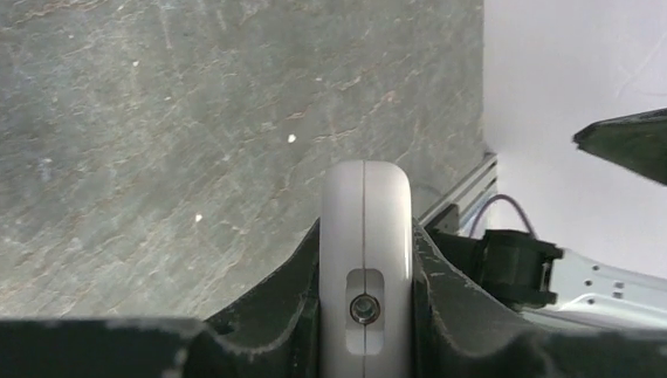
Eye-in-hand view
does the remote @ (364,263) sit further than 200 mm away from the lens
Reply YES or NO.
NO
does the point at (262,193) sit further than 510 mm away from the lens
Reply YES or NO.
NO
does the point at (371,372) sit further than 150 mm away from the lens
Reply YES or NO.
NO
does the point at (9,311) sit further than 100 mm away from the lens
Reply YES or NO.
YES
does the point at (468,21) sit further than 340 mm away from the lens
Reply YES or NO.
YES
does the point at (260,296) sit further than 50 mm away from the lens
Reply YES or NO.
YES
